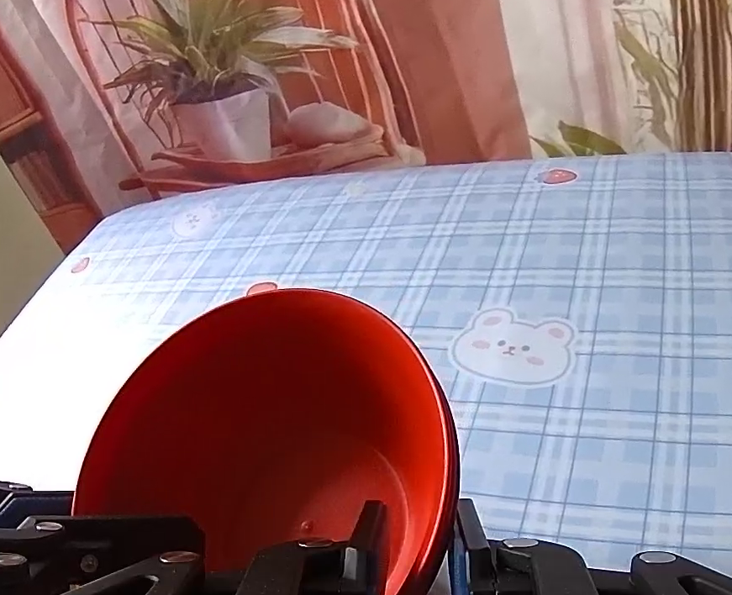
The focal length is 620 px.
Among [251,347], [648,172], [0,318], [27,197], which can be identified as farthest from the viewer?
[0,318]

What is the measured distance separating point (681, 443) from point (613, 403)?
1.60 inches

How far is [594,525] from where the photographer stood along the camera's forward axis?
23.9cm

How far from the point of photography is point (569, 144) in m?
0.561

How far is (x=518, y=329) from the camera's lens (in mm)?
340

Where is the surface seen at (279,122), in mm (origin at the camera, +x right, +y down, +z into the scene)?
(-97, -194, 673)

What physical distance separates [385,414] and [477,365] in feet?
0.558

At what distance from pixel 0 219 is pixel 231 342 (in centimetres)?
115.8

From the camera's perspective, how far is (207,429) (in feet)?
0.615

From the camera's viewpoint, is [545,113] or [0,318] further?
[0,318]

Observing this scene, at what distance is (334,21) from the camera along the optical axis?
0.564 meters

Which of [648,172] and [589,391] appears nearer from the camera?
[589,391]

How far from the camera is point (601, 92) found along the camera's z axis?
508 mm

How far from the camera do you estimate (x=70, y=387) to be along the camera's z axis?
45.5cm

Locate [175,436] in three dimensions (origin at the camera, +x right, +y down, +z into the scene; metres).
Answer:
(-0.059, 0.041, 0.183)

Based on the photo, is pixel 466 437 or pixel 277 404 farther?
pixel 466 437

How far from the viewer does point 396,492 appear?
0.165 m

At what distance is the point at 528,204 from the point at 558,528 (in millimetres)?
250

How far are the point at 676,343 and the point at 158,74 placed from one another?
25.23 inches

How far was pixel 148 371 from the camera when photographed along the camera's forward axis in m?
0.180

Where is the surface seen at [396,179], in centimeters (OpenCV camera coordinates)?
(2.4, -9.9, 52.2)

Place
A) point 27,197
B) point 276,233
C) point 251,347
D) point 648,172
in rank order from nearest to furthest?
point 251,347
point 648,172
point 276,233
point 27,197

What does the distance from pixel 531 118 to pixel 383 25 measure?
6.42 inches
